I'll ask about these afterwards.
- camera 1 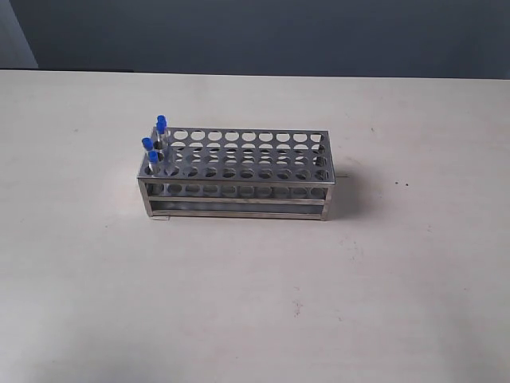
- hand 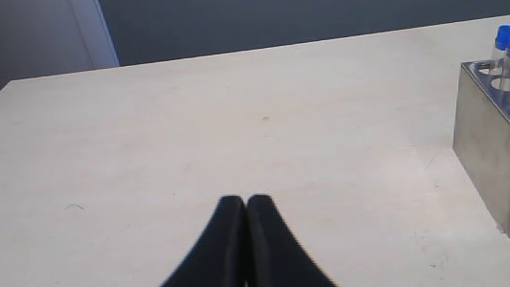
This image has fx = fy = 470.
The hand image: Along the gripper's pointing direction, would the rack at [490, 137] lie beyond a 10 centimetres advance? yes
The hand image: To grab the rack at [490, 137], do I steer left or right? right
